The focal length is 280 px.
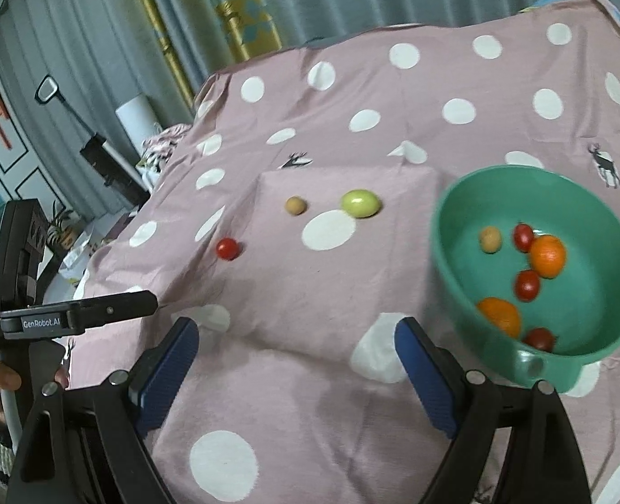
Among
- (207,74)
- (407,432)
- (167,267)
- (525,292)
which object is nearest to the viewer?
(407,432)

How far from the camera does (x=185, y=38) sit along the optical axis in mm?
766

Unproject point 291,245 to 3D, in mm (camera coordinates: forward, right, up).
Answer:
(347, -23, 8)

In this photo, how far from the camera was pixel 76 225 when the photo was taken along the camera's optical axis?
1768mm

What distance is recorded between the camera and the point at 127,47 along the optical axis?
2.677ft

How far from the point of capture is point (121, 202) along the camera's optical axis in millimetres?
1689

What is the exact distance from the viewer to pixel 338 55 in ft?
1.699

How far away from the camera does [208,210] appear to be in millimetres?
454

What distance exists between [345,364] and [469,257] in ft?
0.523

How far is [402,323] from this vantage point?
0.354ft

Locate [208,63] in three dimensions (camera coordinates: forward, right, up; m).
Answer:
(0.860, -0.402, 0.758)

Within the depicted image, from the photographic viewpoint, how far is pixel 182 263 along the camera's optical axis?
13.31 inches

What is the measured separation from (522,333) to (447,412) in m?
0.182

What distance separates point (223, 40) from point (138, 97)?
1.518 feet

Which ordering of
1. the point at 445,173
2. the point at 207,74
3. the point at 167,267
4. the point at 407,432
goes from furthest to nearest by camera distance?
the point at 207,74, the point at 167,267, the point at 445,173, the point at 407,432

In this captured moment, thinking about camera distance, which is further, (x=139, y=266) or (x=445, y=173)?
(x=139, y=266)

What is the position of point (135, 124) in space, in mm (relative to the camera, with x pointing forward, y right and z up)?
(972, -795, 582)

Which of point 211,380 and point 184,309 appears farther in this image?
point 184,309

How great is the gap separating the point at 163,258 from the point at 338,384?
353 mm

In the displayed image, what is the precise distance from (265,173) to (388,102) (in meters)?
0.313

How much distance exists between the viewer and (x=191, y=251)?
0.378 metres

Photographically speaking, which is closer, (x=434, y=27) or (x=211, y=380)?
(x=211, y=380)

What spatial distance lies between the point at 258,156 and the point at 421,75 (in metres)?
0.404
